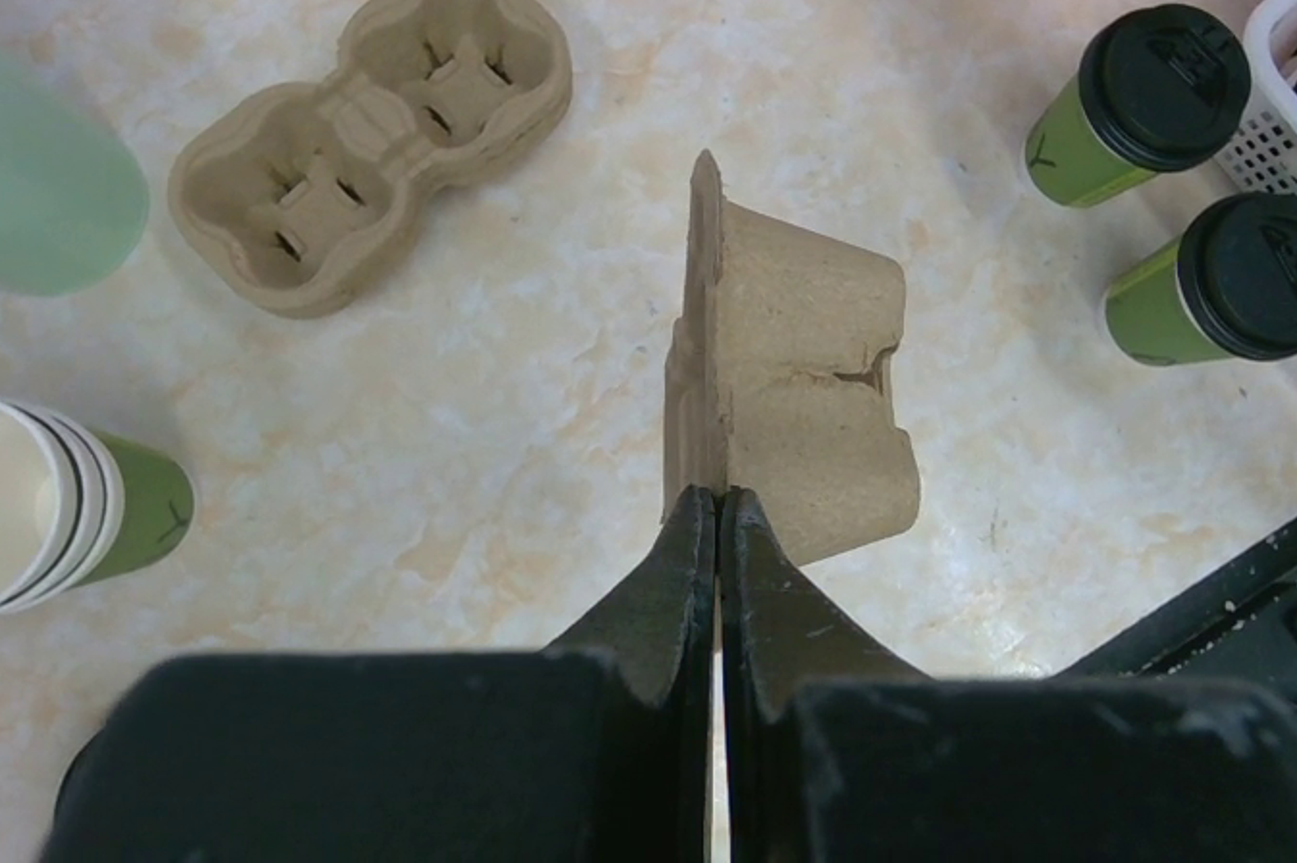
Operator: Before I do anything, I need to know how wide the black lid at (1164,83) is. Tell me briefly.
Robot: The black lid at (1164,83): about 9.1 cm.
